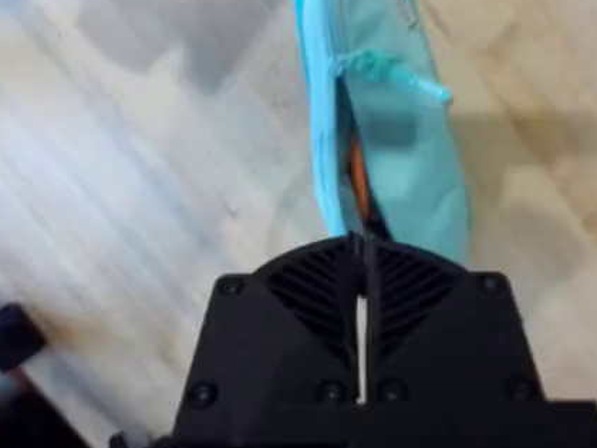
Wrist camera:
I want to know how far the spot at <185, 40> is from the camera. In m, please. around 0.395 m
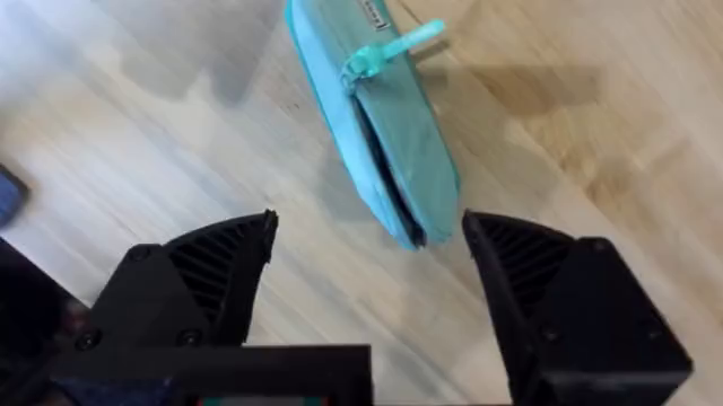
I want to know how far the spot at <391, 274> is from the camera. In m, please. around 0.408 m
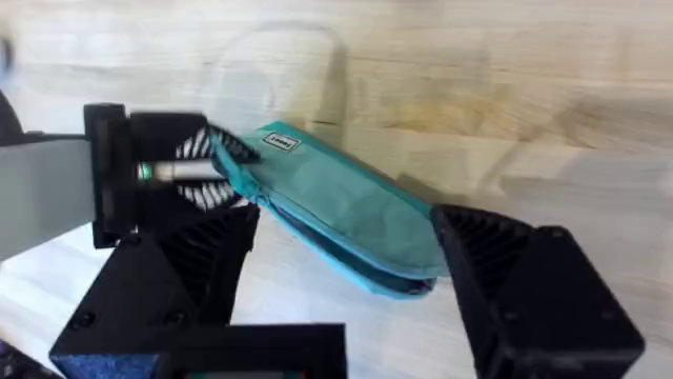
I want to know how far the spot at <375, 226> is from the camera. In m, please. around 0.302 m
